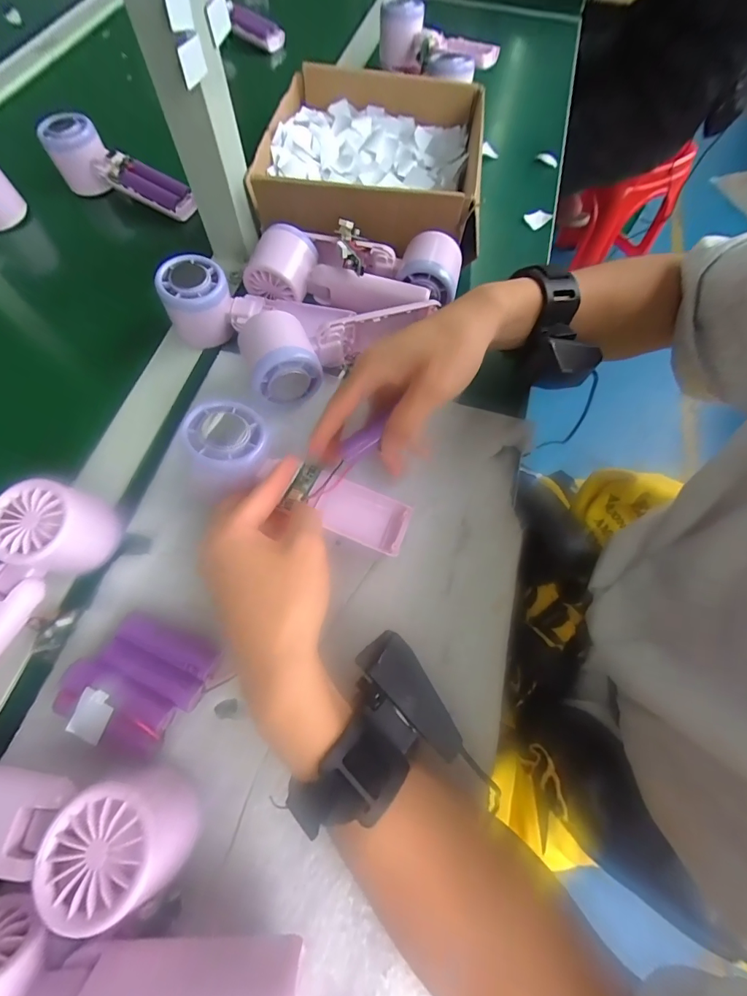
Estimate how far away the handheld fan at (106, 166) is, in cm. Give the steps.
Edges: (38, 124), (183, 222)
True size ≈ 18.9 cm
Size in the image = √((183 − 38)² + (222 − 124)²) = 175 px
Focal length ≈ 420 px
Depth = focal length × true size ÷ size in the image = 420 × 18.9 ÷ 175 = 45.4 cm
